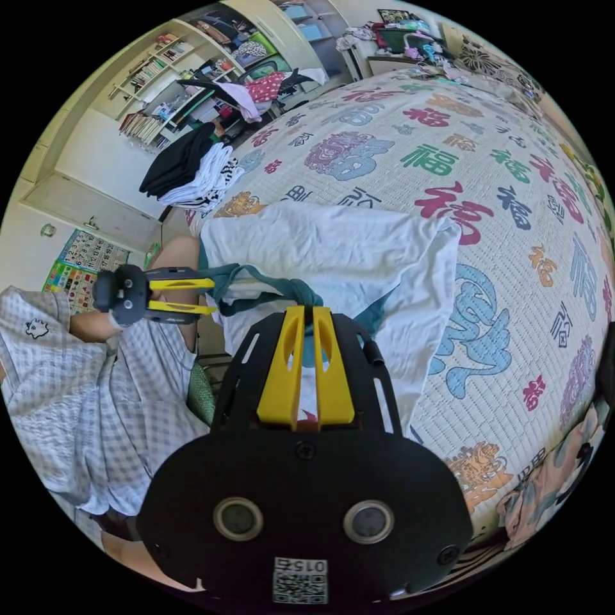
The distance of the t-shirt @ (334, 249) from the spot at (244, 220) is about two hundred twenty millimetres.
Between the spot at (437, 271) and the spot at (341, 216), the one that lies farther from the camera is the spot at (341, 216).
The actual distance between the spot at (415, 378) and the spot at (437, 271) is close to one hundred thirty-two millimetres.
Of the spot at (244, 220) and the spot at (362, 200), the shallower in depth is the spot at (362, 200).
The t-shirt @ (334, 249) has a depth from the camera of two hundred forty-six millimetres.
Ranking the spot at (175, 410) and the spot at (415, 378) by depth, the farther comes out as the spot at (175, 410).
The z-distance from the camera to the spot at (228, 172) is three hundred ninety-six millimetres.
